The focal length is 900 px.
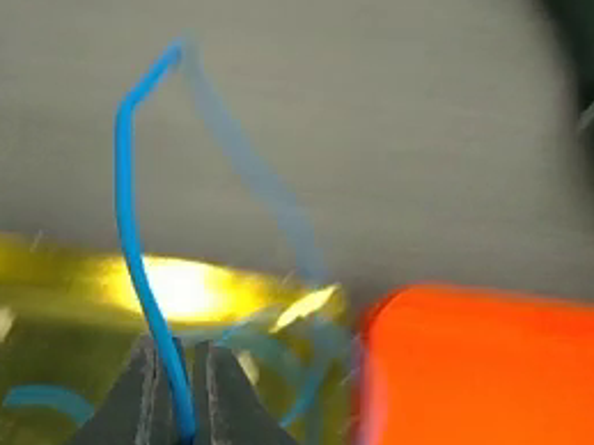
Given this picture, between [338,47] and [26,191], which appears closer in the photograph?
[26,191]

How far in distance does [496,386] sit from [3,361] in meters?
0.210

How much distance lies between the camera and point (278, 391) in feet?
1.221

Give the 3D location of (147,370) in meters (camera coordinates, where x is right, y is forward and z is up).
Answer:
(-0.021, 0.122, -0.020)

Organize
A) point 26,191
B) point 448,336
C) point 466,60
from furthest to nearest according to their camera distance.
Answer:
point 466,60
point 448,336
point 26,191

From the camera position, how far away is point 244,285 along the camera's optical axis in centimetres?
34.1

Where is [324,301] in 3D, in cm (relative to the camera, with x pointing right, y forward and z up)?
(1.0, 34.1, -3.0)

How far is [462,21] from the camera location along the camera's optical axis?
0.443 metres

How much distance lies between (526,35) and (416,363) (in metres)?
0.171

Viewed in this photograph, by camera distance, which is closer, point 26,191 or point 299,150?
point 26,191

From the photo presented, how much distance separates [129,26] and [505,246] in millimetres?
197

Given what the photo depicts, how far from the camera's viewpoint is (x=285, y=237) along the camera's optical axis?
39.5 cm

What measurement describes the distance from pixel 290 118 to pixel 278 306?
0.310 feet

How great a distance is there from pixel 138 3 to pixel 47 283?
5.38 inches

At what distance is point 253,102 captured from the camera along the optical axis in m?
0.406

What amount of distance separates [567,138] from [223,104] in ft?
0.542

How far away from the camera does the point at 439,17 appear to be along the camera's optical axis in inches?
17.34

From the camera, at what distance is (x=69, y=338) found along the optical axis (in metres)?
0.357

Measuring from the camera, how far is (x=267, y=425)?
0.102m

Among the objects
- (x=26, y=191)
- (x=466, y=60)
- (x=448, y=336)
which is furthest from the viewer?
(x=466, y=60)

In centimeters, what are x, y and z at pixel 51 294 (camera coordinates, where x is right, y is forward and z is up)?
(-10.0, 35.7, -2.9)

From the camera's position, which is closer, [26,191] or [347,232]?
[26,191]

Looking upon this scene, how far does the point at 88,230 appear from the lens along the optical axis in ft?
1.228
